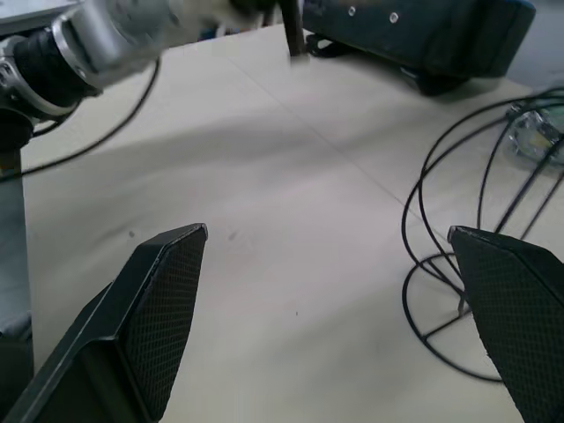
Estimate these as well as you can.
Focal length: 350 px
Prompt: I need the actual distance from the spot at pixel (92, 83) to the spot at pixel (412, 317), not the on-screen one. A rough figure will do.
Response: About 335 millimeters.

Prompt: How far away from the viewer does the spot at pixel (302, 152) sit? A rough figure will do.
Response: It's about 467 millimeters away.

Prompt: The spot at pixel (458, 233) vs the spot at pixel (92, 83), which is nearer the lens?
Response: The spot at pixel (458, 233) is closer.

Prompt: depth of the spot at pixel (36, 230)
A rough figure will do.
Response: I'd say 368 millimeters.

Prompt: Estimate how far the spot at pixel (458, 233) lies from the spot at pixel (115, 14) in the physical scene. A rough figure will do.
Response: It's about 285 millimeters.

